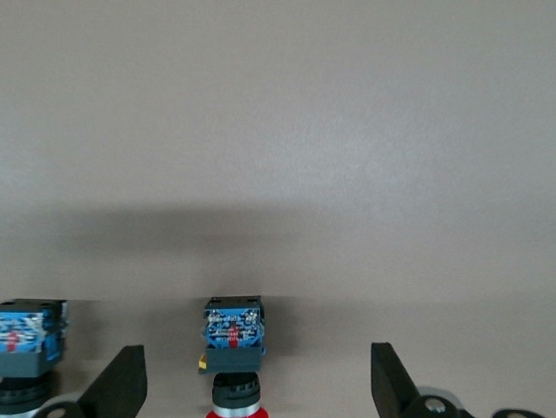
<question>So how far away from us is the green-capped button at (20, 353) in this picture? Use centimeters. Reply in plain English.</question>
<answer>The green-capped button at (20, 353) appears at a camera distance of 22.4 cm.</answer>
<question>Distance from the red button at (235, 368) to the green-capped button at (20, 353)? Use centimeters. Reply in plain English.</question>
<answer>The Euclidean distance from the green-capped button at (20, 353) to the red button at (235, 368) measures 12.6 cm.</answer>
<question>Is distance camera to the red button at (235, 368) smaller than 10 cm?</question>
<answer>no</answer>
